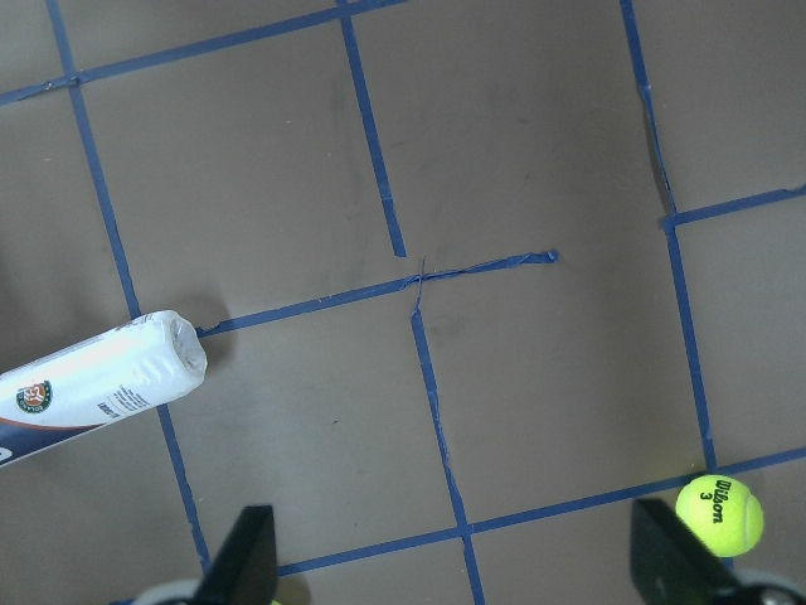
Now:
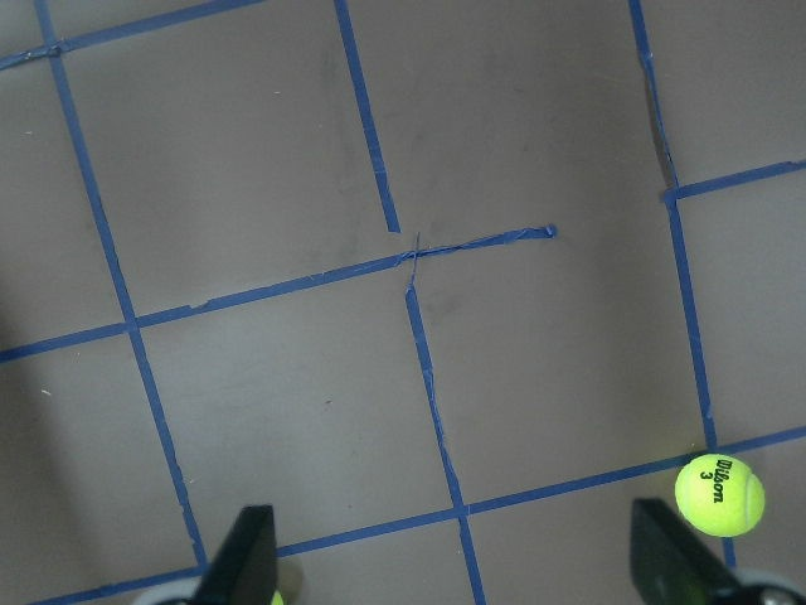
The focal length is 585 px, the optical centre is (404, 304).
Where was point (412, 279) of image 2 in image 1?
[417, 302]
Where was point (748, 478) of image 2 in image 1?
[747, 499]
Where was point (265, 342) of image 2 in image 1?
[273, 363]
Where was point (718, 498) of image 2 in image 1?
[717, 518]
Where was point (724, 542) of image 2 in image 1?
[724, 560]
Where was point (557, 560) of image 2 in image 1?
[559, 579]
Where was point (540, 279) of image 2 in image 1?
[543, 302]
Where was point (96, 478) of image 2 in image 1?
[107, 495]
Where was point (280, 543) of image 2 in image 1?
[285, 560]
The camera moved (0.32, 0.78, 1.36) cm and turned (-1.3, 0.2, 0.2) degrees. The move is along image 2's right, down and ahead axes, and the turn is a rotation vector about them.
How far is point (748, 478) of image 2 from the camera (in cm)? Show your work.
Same point in image 1: (747, 499)
Lens distortion: small
Without the rotation = (747, 499) rotated by (1.3, -0.2, -0.2) degrees = (742, 483)
Parallax in x = 742 - 748 = -6 px, too small to triangulate
Depth by eye ~ 48.4 cm
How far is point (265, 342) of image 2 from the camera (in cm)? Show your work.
Same point in image 1: (273, 363)
Lens distortion: small
Without the rotation = (273, 363) rotated by (1.3, -0.2, -0.2) degrees = (271, 350)
Parallax in y = 350 - 342 = 8 px, too small to triangulate
Depth by eye ~ 51.9 cm
